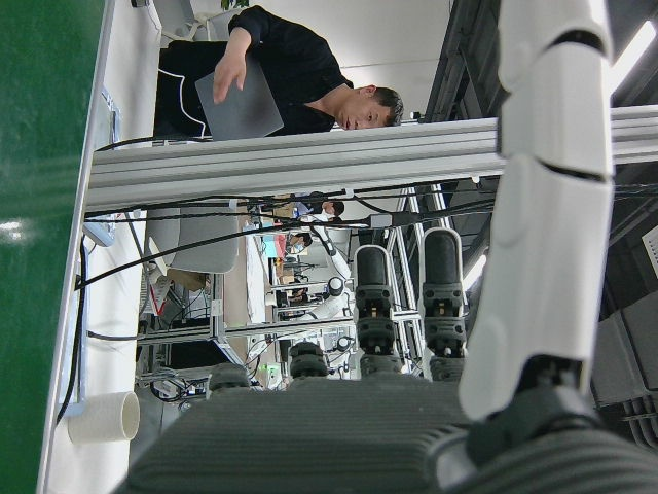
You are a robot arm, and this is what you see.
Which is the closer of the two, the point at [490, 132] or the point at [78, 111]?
the point at [78, 111]
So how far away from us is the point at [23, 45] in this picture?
approx. 0.287 m
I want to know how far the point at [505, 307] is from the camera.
approx. 0.092 m
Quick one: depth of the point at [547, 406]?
approx. 0.083 m
